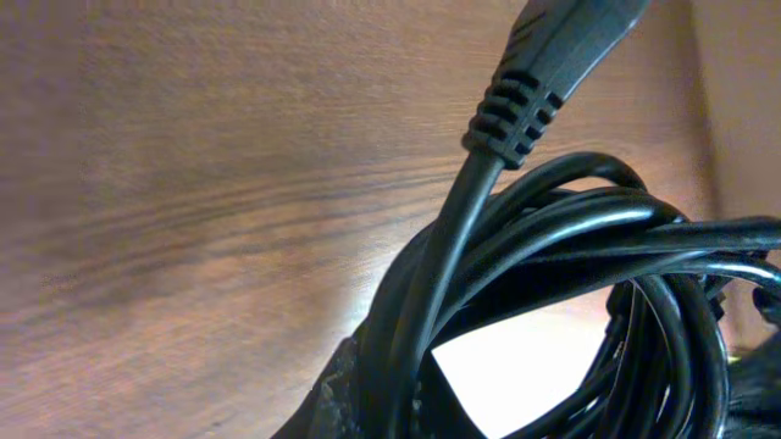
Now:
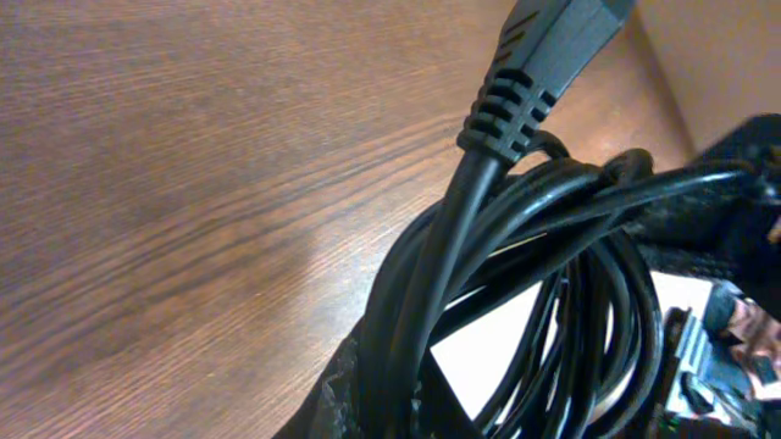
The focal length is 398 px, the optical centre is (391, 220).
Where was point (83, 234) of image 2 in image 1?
[169, 174]
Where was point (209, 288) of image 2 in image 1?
[265, 257]
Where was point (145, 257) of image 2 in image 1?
[217, 212]
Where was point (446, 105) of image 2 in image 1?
hidden
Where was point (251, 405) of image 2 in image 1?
[274, 381]
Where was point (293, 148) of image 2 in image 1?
[372, 144]
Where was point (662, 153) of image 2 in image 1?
hidden
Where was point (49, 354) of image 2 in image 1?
[112, 280]
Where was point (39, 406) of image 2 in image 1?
[92, 327]
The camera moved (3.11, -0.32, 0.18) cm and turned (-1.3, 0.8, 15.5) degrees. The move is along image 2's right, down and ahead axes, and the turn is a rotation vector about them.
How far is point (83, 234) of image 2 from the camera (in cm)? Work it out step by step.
Same point in image 1: (169, 174)
Lens distortion: small
Corrected for the turn = (169, 174) rotated by (1.3, -0.8, -15.5) degrees = (156, 227)
Parallax in x = 156 - 83 = 73 px
Pixels from centre = 156 - 391 = -235 px
Depth = (focal length * move right - pixels from centre * move ahead) / parallax = (398 * 3.11 - (-235) * 0.18) / 73 = (1237.78 - (-42.3)) / 73 = 1280.08 / 73 = 17.5 cm
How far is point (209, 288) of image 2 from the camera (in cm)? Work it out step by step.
Same point in image 1: (265, 257)
Lens distortion: small
Corrected for the turn = (265, 257) rotated by (1.3, -0.8, -15.5) degrees = (273, 281)
Parallax in x = 273 - 209 = 64 px
Pixels from centre = 273 - 391 = -118 px
Depth = (focal length * move right - pixels from centre * move ahead) / parallax = (398 * 3.11 - (-118) * 0.18) / 64 = (1237.78 - (-21.24)) / 64 = 1259.02 / 64 = 19.7 cm
